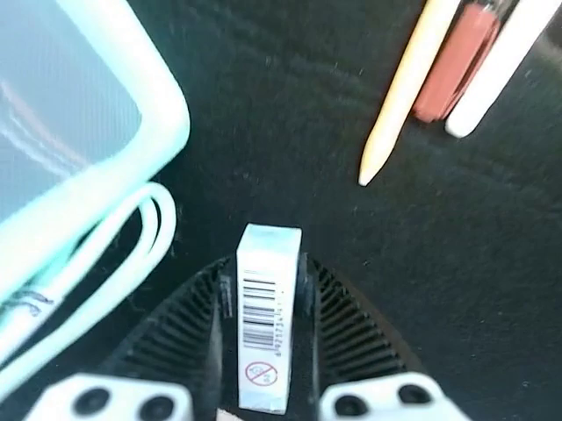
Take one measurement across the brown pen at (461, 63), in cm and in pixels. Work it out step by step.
Real span ≈ 1.7 cm
Opposite edges: (439, 52), (476, 71)
Span in the image = sqrt((476 - 439)^2 + (71 - 52)^2) = 42 px
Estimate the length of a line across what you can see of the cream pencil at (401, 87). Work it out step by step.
Real span ≈ 1.2 cm
Opposite edges: (391, 83), (416, 95)
Span in the image = sqrt((416 - 391)^2 + (95 - 83)^2) = 28 px
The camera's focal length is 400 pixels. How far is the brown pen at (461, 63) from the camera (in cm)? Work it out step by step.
Distance from the camera = focal length * real span / span in the image = 400 * 1.7 / 42 = 16.2 cm
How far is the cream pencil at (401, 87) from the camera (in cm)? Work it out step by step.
Distance from the camera = focal length * real span / span in the image = 400 * 1.2 / 28 = 17.1 cm
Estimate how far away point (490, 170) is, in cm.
18.5
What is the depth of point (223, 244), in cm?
20.5
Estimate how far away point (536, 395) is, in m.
0.24
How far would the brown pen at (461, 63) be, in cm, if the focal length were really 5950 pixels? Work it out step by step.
Distance from the camera = focal length * real span / span in the image = 5950 * 1.7 / 42 = 240.8 cm
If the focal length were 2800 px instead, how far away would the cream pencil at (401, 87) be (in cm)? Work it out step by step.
Distance from the camera = focal length * real span / span in the image = 2800 * 1.2 / 28 = 120.0 cm
